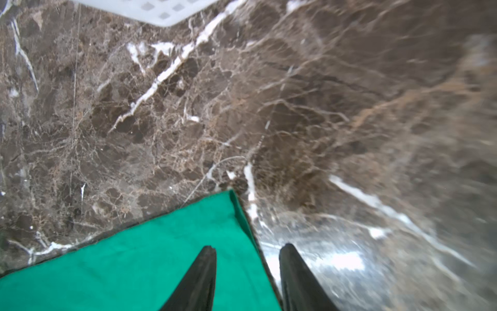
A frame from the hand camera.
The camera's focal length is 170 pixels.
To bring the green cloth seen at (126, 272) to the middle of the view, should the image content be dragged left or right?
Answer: Right.
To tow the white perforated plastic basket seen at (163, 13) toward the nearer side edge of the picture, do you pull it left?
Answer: Yes.
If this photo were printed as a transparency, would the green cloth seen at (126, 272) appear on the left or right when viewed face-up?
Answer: Left.
